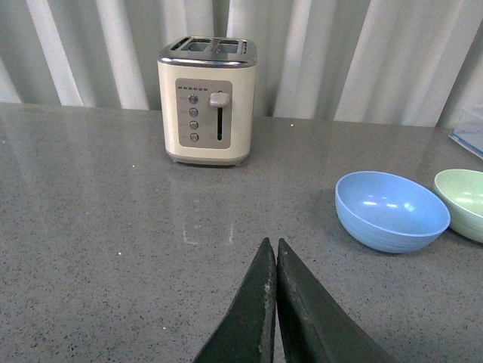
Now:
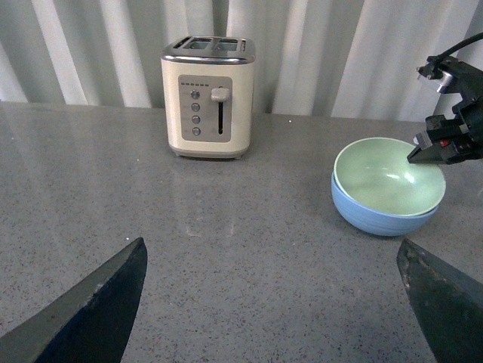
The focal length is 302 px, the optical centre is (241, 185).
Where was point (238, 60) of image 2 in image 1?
[238, 63]
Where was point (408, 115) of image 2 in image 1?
[414, 119]
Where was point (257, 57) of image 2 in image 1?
[259, 59]
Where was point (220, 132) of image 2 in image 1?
[219, 138]
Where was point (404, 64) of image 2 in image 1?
[410, 67]
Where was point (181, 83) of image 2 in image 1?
[178, 87]
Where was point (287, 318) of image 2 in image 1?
hidden
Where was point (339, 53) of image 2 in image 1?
[344, 55]
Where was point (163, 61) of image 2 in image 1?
[160, 64]
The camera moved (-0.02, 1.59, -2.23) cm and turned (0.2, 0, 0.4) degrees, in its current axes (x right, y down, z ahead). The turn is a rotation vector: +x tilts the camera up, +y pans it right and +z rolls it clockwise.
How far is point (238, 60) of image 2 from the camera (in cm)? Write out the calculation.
Match in image 1: (238, 63)
Lens distortion: small
With the camera's turn undone = (238, 63) rotated by (-0.2, 0, -0.4) degrees = (237, 64)
Shift in y = 64 − 60 = 4 px, too small to triangulate
Estimated depth ≈ 45.1 cm
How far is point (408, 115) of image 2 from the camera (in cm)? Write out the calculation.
Match in image 1: (414, 119)
Lens distortion: small
With the camera's turn undone = (414, 119) rotated by (-0.2, 0, -0.4) degrees = (413, 119)
Shift in x = 413 − 408 = 5 px, too small to triangulate
Estimated depth ≈ 78.2 cm
